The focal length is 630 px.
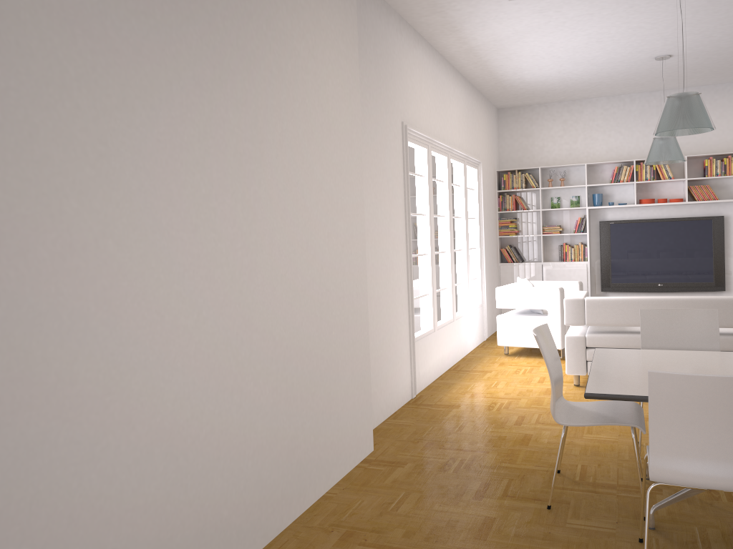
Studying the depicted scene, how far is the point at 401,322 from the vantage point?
18.3 ft

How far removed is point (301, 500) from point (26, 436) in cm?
187

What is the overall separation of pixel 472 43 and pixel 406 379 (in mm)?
3601

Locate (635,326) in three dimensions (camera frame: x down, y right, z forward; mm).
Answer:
(591, 2437, 5754)

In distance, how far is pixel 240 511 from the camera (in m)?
2.90

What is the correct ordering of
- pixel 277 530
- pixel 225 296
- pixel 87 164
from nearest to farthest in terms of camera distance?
pixel 87 164, pixel 225 296, pixel 277 530

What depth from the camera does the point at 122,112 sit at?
89.5 inches

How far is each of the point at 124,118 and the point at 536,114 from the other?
872cm

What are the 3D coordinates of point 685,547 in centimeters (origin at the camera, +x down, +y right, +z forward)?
(132, 147, 293)

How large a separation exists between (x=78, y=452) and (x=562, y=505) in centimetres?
251

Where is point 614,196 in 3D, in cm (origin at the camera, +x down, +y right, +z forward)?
(-98, 374, 958)

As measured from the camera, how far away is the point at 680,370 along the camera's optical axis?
334cm

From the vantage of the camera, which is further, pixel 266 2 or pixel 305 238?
pixel 305 238

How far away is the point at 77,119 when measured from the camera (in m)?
2.08

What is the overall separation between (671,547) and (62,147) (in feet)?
10.0

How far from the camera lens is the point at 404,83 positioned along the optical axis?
5834 millimetres

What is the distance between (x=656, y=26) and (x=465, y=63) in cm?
206

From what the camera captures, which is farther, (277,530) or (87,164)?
(277,530)

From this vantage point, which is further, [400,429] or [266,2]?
[400,429]

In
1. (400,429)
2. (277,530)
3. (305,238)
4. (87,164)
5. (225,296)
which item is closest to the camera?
(87,164)

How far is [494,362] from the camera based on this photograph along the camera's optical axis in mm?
7301

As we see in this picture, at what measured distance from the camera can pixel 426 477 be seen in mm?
3900

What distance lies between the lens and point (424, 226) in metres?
6.47
